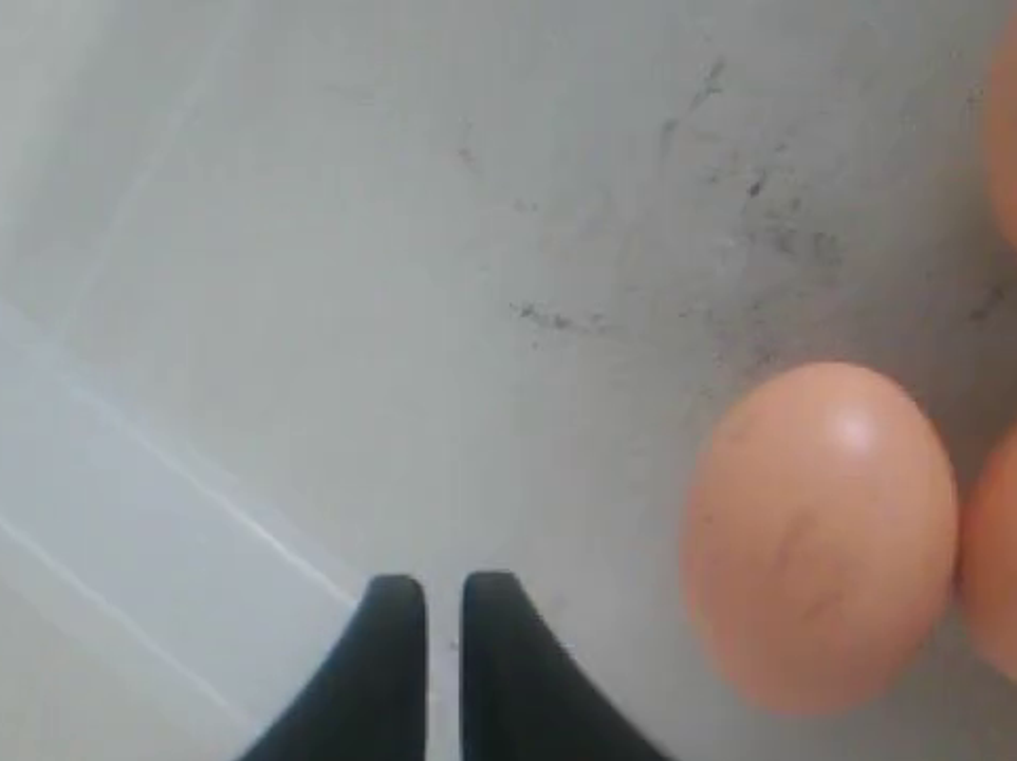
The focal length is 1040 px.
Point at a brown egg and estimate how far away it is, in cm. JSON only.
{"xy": [819, 529], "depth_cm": 15.5}
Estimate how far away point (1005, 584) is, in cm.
15.0
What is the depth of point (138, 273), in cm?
24.2
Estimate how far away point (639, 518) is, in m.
0.205
